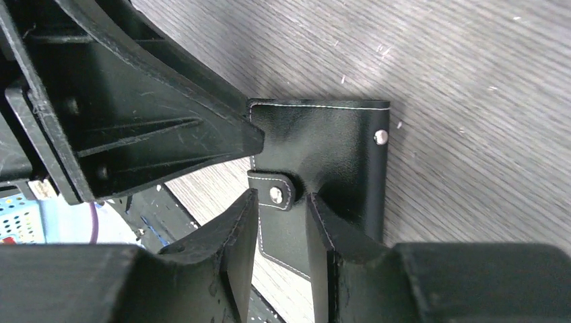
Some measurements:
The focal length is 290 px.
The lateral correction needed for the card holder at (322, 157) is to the right.
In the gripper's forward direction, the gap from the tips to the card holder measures 13 mm.
